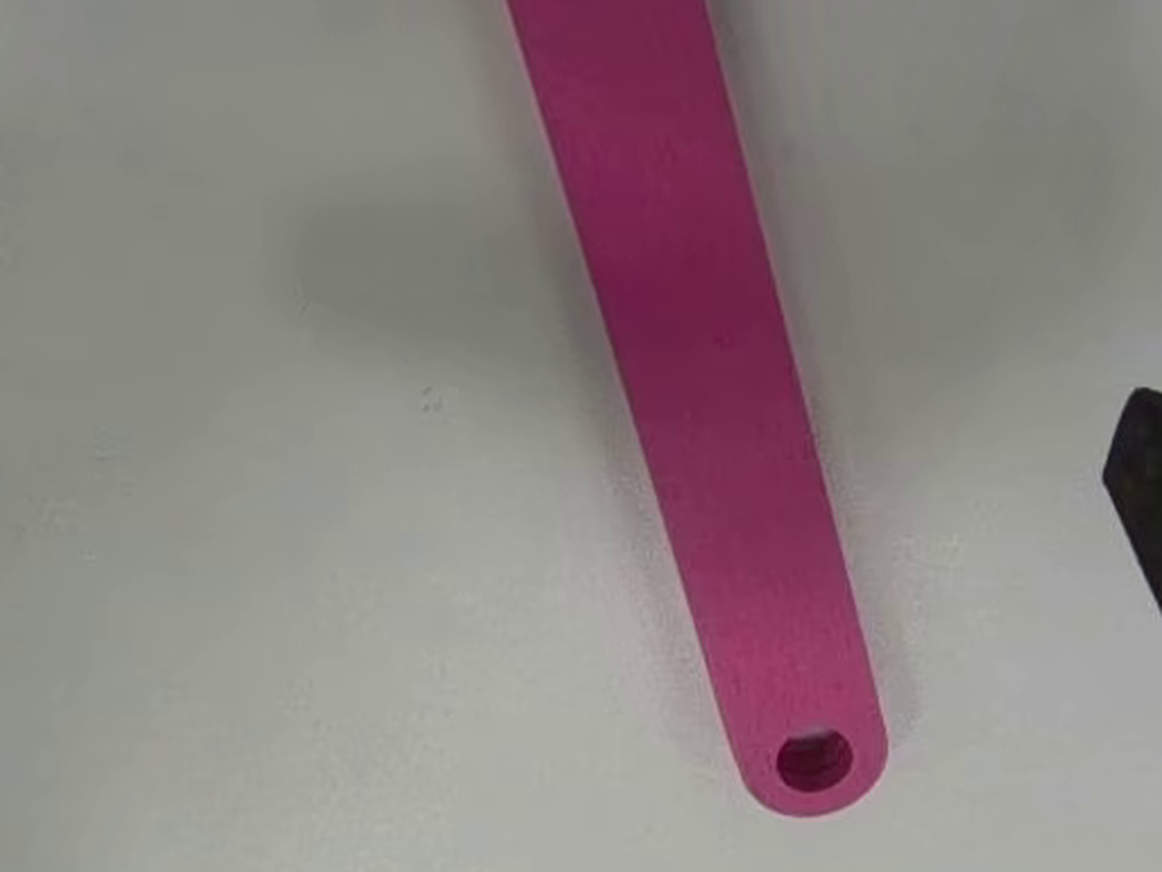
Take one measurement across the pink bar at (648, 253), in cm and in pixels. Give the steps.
Physical size ≈ 1.8 cm
Edges: (586, 270), (762, 224)
Apparent size = √((762 − 586)² + (270 − 224)²) = 182 px
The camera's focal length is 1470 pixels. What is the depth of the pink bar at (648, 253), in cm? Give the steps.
Depth = focal length × physical size / apparent size = 1470 × 1.8 / 182 = 14.5 cm
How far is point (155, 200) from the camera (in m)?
0.15
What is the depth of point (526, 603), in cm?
17.3
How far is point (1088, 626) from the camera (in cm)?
17.4
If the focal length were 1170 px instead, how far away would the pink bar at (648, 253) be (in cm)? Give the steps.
Depth = focal length × physical size / apparent size = 1170 × 1.8 / 182 = 11.6 cm
